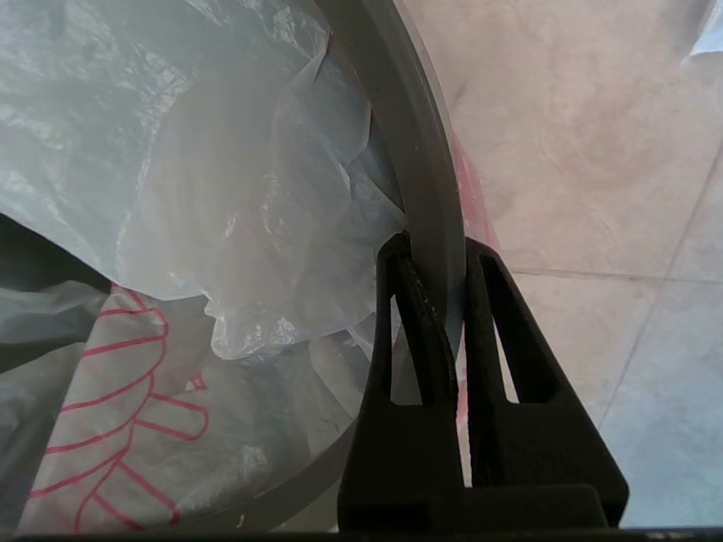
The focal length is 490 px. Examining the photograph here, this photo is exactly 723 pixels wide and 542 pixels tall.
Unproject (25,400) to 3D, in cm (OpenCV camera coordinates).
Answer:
(-13.7, 5.3, 21.2)

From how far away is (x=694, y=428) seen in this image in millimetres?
549

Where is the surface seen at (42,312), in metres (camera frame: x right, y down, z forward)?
(-0.141, 0.018, 0.230)

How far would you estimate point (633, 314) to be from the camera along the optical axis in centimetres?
46.8

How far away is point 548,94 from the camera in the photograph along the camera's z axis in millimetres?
358

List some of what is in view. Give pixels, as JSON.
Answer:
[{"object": "hoop", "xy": [407, 143]}]

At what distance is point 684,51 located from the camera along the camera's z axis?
0.333 meters

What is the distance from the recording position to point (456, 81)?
0.355 metres

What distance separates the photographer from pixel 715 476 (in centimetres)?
58.7

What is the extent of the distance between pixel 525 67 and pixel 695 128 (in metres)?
0.155

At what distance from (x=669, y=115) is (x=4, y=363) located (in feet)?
1.482

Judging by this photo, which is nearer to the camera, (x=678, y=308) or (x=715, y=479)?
(x=678, y=308)

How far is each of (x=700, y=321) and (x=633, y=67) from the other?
0.929 feet

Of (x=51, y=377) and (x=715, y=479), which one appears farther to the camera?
(x=715, y=479)

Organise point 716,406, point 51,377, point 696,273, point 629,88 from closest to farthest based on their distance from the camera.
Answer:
point 51,377, point 629,88, point 696,273, point 716,406

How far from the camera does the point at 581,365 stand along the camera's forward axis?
505 millimetres

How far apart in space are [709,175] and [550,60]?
0.181m

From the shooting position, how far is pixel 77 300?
23.5 cm
